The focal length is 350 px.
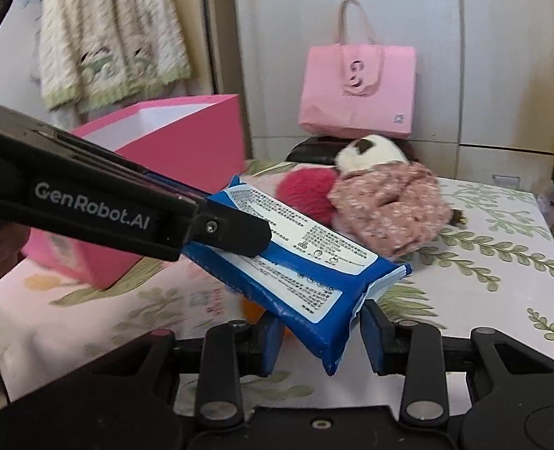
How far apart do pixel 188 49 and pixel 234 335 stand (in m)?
1.380

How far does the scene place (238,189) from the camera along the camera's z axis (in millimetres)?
195

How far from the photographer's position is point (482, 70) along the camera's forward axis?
82.4cm

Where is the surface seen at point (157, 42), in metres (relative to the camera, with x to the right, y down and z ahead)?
(-0.444, -0.649, 1.088)

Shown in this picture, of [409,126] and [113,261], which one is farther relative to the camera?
[409,126]

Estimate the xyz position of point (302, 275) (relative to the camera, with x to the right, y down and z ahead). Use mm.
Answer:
(10, 21, 146)

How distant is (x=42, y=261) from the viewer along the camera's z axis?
13.17 inches

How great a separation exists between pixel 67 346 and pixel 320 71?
92.0 cm

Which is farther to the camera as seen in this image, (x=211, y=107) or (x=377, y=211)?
(x=211, y=107)

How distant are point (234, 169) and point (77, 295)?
0.873ft

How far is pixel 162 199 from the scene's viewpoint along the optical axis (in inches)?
3.90

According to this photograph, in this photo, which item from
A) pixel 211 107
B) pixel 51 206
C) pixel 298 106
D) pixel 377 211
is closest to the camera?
pixel 51 206

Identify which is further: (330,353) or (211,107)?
(211,107)

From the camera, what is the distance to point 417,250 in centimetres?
29.2

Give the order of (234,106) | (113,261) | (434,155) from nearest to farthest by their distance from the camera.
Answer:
(113,261)
(234,106)
(434,155)

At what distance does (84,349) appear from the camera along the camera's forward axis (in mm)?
232

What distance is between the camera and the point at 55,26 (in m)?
0.782

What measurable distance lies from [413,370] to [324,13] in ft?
3.549

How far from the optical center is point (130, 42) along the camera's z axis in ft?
3.325

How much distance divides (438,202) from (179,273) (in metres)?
0.227

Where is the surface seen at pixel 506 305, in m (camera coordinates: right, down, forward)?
(0.172, 0.061, 0.219)

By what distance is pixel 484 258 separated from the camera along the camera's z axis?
0.271m

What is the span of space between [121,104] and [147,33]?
274 mm
